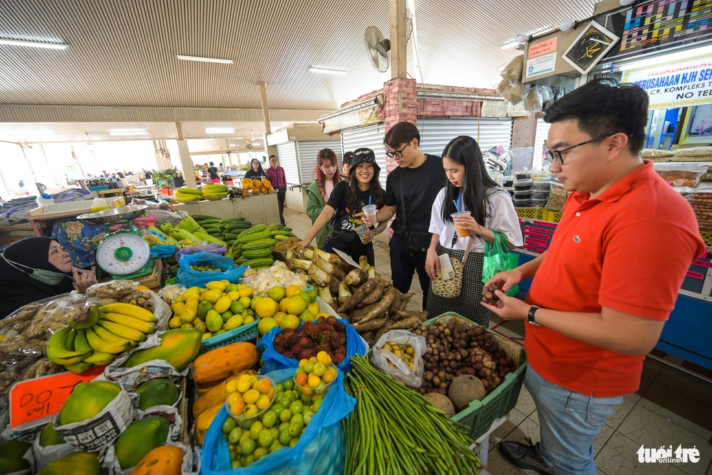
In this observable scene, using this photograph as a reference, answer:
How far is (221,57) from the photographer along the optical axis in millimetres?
9133

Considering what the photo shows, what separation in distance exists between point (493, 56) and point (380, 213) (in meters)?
10.6

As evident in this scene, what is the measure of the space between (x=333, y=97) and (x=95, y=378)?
15.3 m

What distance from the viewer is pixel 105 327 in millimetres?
1202

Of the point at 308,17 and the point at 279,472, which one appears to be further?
the point at 308,17

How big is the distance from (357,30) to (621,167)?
10448 mm

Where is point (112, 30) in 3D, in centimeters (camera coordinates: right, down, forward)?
(-670, -567, 732)

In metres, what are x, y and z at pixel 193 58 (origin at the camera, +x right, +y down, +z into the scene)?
(-5.39, -5.94, 8.87)

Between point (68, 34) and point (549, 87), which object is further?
point (68, 34)

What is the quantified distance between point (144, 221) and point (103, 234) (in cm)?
90

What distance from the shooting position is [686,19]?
217 centimetres

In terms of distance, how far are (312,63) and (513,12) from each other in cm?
679

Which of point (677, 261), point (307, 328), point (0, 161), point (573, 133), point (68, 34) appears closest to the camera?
point (677, 261)

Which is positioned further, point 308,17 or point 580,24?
point 308,17

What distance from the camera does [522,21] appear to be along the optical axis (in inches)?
309

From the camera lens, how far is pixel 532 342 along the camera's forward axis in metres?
1.24

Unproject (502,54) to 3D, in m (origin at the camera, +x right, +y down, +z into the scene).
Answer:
(5.24, -6.55, 9.53)

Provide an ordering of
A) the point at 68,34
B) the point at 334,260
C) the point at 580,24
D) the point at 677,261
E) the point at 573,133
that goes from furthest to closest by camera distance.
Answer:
1. the point at 68,34
2. the point at 580,24
3. the point at 334,260
4. the point at 573,133
5. the point at 677,261

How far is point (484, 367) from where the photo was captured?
54.8 inches

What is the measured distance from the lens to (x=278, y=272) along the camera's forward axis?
6.38 ft

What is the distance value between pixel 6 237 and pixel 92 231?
4612 millimetres

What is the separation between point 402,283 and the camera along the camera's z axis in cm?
276

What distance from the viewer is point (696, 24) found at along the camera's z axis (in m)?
2.13
